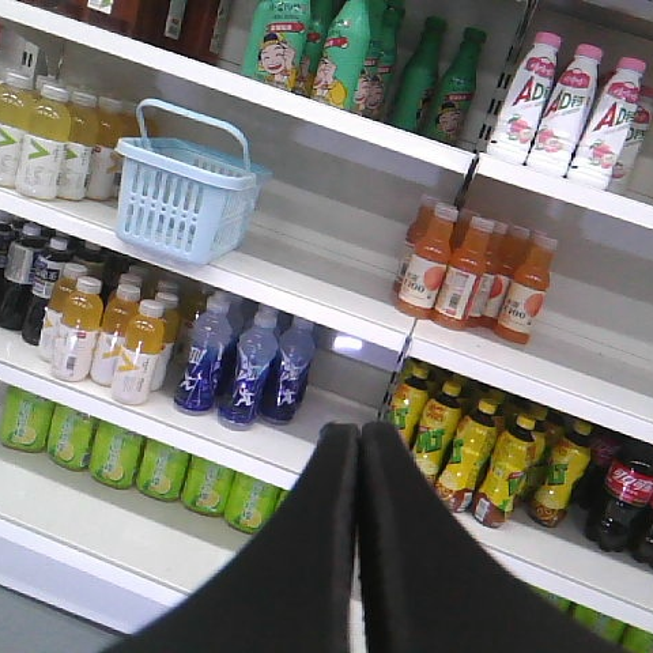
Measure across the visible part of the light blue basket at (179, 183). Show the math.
Actual span ≈ 22.9 cm
Edges: (124, 165), (253, 208)
Span in pixels = sqrt((253 - 124)^2 + (208 - 165)^2) = 136 px
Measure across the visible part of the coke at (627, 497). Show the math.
Actual span ≈ 6.9 cm
Edges: (606, 488), (644, 505)
Span in pixels = sqrt((644 - 606)^2 + (505 - 488)^2) = 42 px
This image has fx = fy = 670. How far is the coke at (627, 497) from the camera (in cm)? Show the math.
Distance = focal length * actual span / span in pixels = 670 * 6.9 / 42 = 110.1 cm
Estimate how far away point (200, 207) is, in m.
1.001
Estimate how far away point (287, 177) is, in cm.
138.0
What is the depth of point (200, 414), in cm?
121.9
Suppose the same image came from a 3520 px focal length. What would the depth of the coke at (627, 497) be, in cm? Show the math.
Distance = focal length * actual span / span in pixels = 3520 * 6.9 / 42 = 578.3 cm
